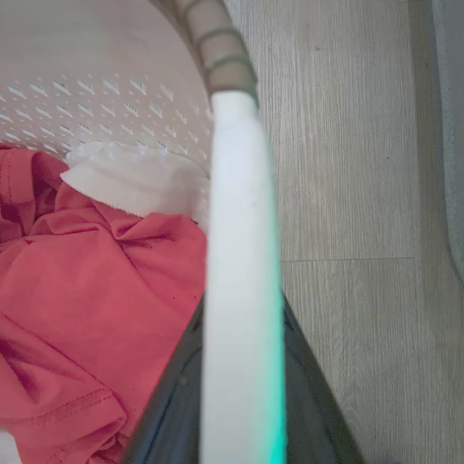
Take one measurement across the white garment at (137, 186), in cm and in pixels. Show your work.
True span ≈ 3.9 cm
Endpoints: (131, 213), (146, 147)
Span in the image = √((146 - 131)² + (213 - 147)²) = 68 px
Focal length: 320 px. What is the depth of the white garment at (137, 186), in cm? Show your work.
Depth = focal length × true span / span in the image = 320 × 3.9 / 68 = 18.4 cm
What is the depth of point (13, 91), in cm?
15.6
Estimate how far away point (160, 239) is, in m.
0.180
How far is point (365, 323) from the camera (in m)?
0.334
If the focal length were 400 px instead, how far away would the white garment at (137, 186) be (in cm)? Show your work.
Depth = focal length × true span / span in the image = 400 × 3.9 / 68 = 22.9 cm
